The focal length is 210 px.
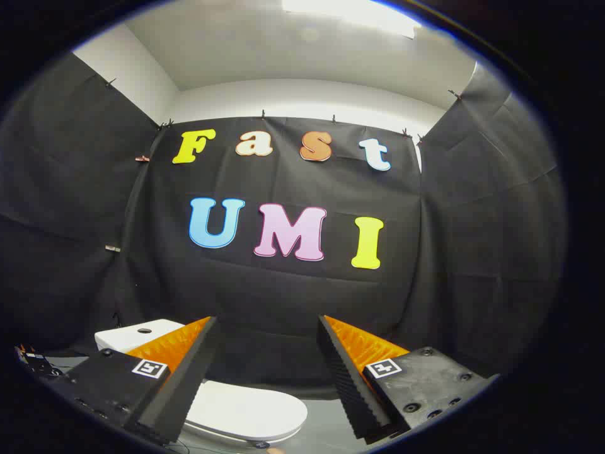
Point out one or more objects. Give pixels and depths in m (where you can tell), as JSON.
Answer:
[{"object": "grey floor", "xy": [326, 422]}, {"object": "white tank", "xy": [134, 334], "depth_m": 0.401}]

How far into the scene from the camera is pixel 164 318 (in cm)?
93.4

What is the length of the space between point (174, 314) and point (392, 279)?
124.4cm

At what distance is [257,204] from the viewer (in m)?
1.066

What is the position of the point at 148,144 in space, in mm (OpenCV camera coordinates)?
(-1152, -763, 1146)

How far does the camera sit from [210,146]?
117.9 centimetres

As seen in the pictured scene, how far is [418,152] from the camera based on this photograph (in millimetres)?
1202

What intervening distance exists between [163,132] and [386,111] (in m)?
1.838

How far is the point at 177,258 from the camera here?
97.9cm

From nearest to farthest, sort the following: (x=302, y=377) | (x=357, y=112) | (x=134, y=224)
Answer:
(x=302, y=377), (x=134, y=224), (x=357, y=112)

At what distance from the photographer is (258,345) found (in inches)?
34.91

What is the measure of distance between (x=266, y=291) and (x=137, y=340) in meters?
0.659

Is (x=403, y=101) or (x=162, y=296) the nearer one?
(x=162, y=296)

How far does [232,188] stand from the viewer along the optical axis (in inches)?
42.97

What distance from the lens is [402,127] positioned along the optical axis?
1.324 metres

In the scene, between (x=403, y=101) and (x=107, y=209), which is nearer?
(x=107, y=209)

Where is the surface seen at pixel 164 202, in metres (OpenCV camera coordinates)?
(-0.845, -0.185, 1.064)

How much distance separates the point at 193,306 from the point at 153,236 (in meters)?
0.532
